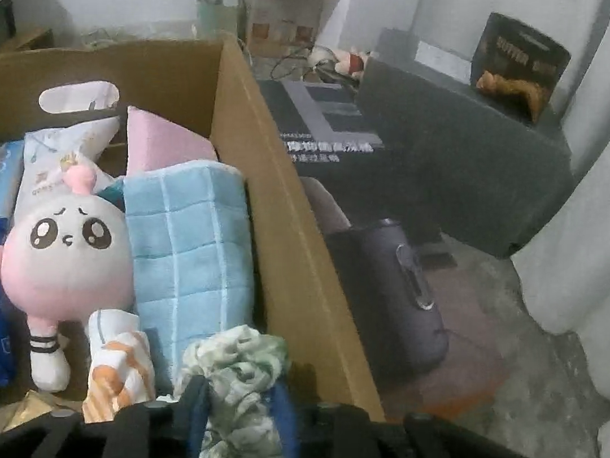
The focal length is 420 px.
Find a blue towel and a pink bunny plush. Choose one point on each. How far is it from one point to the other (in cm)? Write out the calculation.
Blue towel: pixel (187, 216), depth: about 24.0 cm
Pink bunny plush: pixel (62, 264), depth: about 22.0 cm
Gap across the image: about 7.5 cm
Depth gap = 24.0 - 22.0 = 2.0 cm
Total distance = sqrt(gap across the image^2 + depth gap^2) = sqrt(7.5^2 + 2.0^2) = 7.8 cm
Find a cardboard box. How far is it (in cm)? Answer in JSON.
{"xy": [209, 91], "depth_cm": 32.2}
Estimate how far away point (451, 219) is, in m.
0.972
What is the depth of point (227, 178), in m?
0.245
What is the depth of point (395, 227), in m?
0.477
